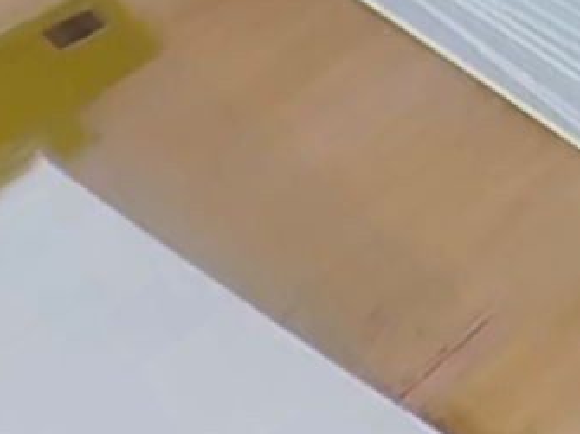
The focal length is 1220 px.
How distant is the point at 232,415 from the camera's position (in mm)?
539

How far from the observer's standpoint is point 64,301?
57.0 cm

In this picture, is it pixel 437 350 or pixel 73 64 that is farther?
pixel 73 64

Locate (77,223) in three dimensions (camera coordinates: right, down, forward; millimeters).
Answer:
(-104, 3, 597)

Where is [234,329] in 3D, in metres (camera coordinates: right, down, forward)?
(-0.025, 0.051, 0.560)

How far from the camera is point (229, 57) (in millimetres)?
669

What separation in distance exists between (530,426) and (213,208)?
18.2 cm

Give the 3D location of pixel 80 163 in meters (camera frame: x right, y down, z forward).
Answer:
(-0.108, -0.028, 0.626)

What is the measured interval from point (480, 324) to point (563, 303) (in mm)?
46

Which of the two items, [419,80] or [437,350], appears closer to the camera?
[437,350]

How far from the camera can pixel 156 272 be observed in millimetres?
578

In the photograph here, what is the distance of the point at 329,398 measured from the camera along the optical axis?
0.542 meters

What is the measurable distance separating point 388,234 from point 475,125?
0.083m

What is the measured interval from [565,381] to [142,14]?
309 millimetres

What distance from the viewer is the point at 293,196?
2.012ft

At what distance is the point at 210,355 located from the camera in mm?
552

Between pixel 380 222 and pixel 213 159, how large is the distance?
91 mm

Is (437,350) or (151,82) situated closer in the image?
(437,350)

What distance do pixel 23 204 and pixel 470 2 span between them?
25.2 cm

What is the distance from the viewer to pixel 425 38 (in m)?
0.674

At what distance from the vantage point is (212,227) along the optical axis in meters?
0.601
